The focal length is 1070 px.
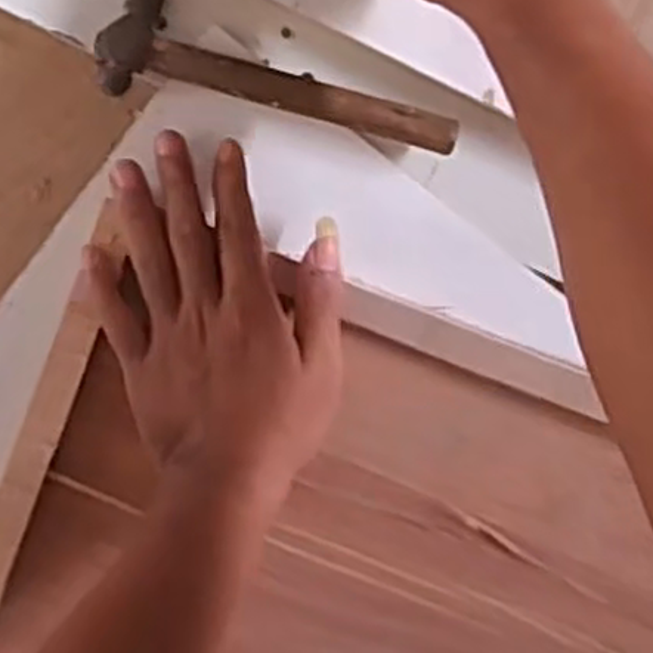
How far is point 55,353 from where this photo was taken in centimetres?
56.3

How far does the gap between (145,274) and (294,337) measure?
0.271ft

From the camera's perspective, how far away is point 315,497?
0.573 m

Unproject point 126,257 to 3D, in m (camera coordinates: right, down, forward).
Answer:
(-0.103, -0.036, 0.549)

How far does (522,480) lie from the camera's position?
0.576 m

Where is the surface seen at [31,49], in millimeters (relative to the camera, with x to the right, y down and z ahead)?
(-159, -149, 561)

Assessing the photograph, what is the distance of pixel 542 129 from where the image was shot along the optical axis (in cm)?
41.5

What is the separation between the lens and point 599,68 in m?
0.392

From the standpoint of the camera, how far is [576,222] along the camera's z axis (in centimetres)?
40.7

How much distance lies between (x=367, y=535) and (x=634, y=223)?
0.268 metres

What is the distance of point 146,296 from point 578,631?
0.951ft

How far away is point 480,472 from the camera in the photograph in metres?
0.578

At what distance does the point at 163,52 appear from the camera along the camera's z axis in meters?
0.535

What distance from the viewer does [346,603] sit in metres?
0.593

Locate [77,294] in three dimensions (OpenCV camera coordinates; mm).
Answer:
(-129, -18, 555)

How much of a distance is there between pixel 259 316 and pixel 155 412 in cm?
7.3
